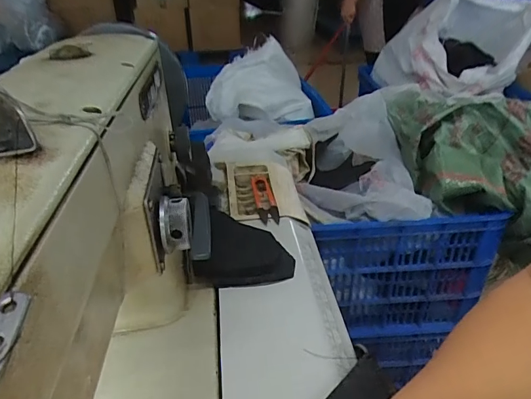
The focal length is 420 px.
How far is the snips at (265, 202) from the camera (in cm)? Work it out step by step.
Edge pixels: (261, 174), (276, 224)
Actual span ≈ 7.3 cm
Apparent span = √((276 - 261)² + (224 - 174)²) = 52 px
Depth = focal length × actual span / apparent span = 420 × 7.3 / 52 = 59.0 cm
